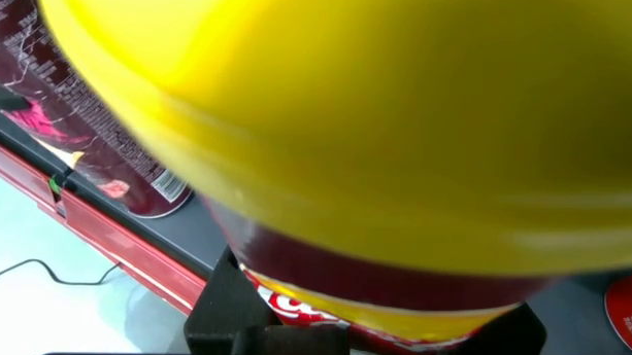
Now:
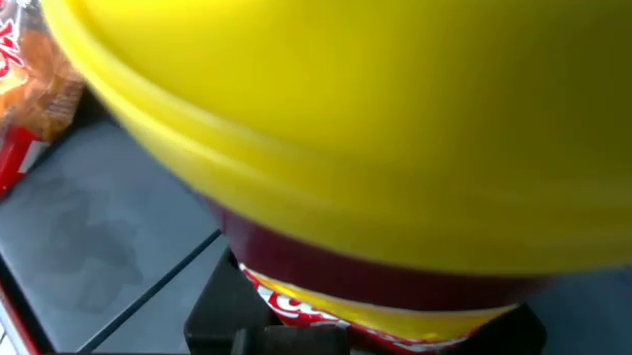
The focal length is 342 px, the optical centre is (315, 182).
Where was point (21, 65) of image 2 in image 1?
out of view
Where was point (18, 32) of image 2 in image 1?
out of view
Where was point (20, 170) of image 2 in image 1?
out of view
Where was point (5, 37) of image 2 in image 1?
out of view
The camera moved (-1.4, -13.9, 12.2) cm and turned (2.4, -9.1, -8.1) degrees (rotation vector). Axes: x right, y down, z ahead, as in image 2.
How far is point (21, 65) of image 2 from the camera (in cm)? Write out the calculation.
Same point in image 1: out of view, so can't triangulate
Depth by eye ≈ 27.0 cm
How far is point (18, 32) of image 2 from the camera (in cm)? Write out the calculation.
Same point in image 1: out of view, so can't triangulate
Depth by eye ≈ 26.5 cm
